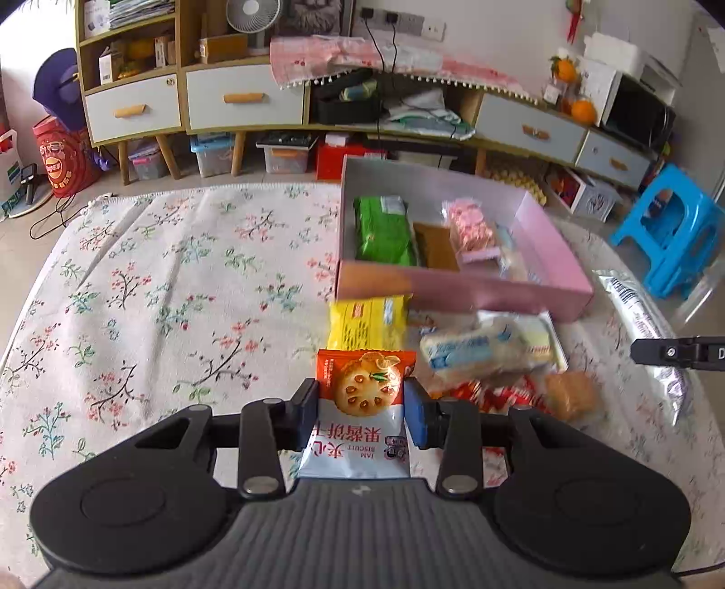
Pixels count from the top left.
Find the green packet and give the pixel.
Answer:
[383, 231]
Where along the depth axis is the spot at pixel [630, 253], counting from the camera?
Answer:
1094 millimeters
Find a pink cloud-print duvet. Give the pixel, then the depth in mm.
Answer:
I don't see a pink cloud-print duvet.
Locate a floral cloth and estimate the distance from the camera (mm).
Answer:
[159, 290], 261 millimeters
What's the range from the camera to the spot at pixel [516, 260]?
Answer:
315 millimeters
Find a brown bar. Give the pixel, then the depth in mm.
Answer:
[435, 247], 326 millimeters
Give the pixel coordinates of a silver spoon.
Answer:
I can't spot any silver spoon.
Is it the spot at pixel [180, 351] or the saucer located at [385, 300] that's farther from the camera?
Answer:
I can't find the saucer in this picture.
